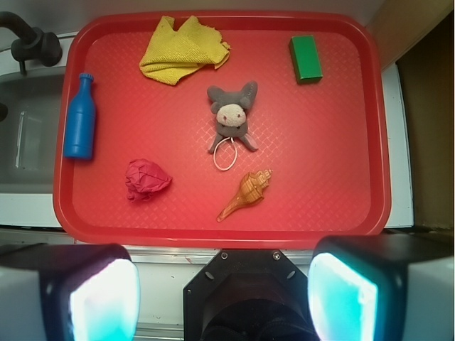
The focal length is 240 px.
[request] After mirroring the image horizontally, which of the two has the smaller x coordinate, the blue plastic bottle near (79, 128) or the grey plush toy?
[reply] the grey plush toy
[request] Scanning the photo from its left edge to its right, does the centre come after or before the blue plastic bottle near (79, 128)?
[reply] after
